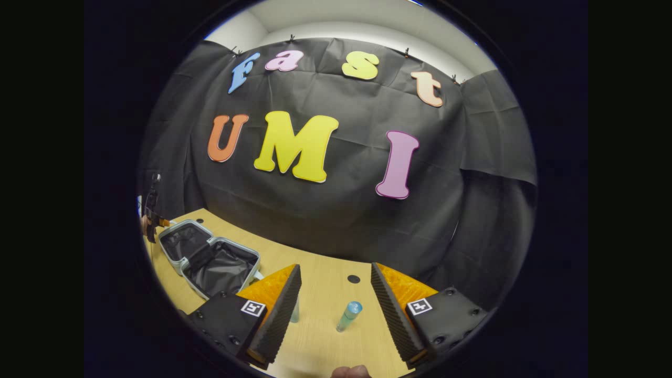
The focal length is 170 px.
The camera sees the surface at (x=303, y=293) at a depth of 54.0 centimetres.
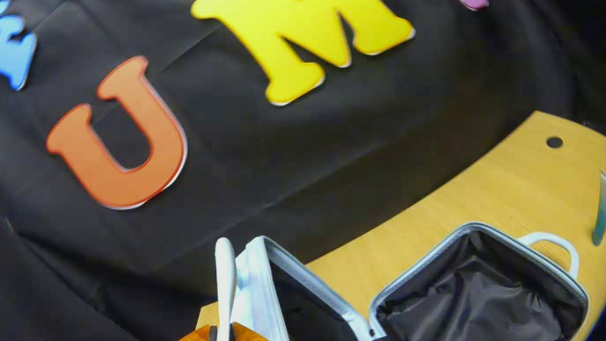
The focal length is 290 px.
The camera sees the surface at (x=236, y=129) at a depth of 47.2 centimetres.
